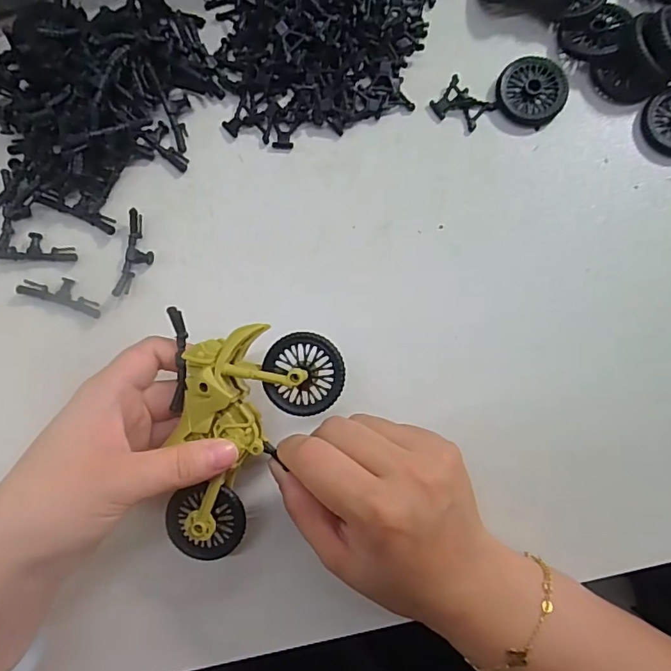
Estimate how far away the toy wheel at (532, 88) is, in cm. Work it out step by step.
Endpoints: (495, 92), (569, 92)
Real size ≈ 4.1 cm
Size in pixels = 569 - 495 = 74 px
Focal length ≈ 510 px
Depth = focal length * real size / size in pixels = 510 * 4.1 / 74 = 28.3 cm
